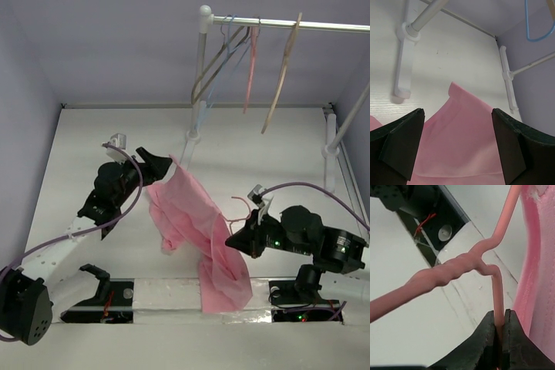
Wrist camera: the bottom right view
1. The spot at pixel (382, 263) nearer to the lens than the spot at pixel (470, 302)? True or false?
false
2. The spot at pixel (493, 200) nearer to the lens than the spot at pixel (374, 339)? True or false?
true
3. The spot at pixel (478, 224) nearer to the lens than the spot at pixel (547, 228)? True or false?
false
